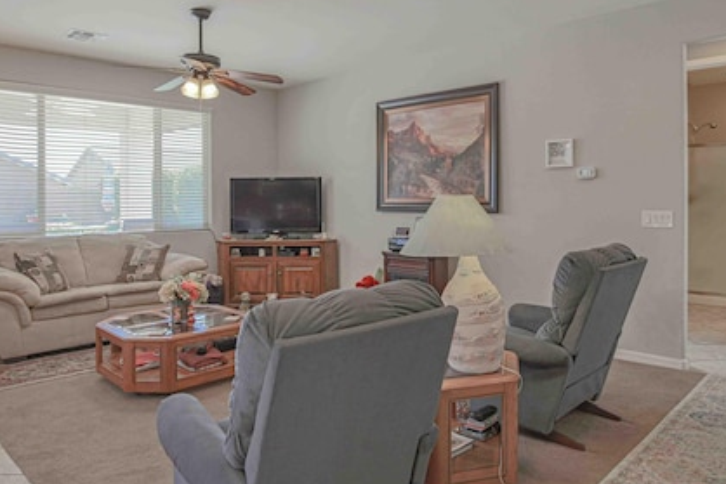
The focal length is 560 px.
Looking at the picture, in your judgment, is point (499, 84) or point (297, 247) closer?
point (499, 84)

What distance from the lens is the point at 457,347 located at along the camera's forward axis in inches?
95.6

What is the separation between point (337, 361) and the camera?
61.3 inches

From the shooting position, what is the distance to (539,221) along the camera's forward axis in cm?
482

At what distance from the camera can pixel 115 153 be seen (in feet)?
19.8

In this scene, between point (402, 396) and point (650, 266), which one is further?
point (650, 266)

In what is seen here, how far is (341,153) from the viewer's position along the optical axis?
21.6 feet

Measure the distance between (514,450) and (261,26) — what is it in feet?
12.7

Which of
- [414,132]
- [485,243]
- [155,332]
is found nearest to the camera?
[485,243]

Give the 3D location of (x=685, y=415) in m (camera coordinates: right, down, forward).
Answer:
(1.87, 1.00, 3.29)

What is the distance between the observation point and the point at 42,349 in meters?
4.65

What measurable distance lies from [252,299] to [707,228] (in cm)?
543

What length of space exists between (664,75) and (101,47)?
4.97 m

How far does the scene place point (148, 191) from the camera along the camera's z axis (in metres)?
6.31

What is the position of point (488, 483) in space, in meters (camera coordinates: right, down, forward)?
(0.53, 1.01, 2.41)

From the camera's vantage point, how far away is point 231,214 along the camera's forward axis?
6.61 metres

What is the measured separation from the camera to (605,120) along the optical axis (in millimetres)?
4378

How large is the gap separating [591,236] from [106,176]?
4.86 m

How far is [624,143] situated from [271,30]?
10.1ft

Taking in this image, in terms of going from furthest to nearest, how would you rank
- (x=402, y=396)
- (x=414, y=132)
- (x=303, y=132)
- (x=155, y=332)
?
(x=303, y=132)
(x=414, y=132)
(x=155, y=332)
(x=402, y=396)

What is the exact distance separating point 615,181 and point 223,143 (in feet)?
15.0

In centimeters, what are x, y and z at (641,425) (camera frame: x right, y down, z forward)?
(155, 102, 315)

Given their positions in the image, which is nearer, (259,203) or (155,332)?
(155,332)
